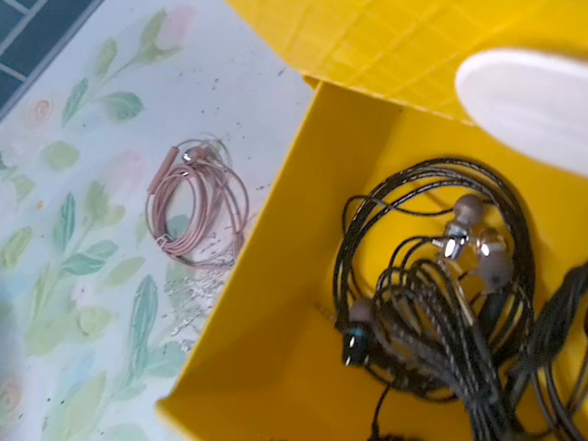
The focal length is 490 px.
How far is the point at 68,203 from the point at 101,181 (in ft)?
0.121

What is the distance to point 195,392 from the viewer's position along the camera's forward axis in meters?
0.177

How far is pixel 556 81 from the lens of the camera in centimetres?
6.3

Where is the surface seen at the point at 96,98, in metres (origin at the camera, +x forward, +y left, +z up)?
(0.471, 0.169, 0.103)

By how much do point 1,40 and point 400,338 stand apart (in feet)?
1.845

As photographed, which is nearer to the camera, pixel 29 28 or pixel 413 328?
pixel 413 328

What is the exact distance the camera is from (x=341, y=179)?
19.4 centimetres

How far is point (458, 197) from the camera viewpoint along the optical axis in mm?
184

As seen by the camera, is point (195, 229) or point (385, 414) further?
point (195, 229)

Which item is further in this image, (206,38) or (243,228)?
(206,38)

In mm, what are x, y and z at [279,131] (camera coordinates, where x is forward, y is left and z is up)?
(356, 7, 59)

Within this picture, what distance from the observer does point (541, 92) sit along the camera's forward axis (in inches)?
2.68

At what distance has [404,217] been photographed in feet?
0.644

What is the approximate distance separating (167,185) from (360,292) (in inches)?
9.10

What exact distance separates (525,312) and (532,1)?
12.6 cm

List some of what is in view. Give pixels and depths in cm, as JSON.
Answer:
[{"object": "white tab handle", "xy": [571, 116], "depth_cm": 6.9}]

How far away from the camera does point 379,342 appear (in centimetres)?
18.3

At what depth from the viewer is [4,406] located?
1.382 feet
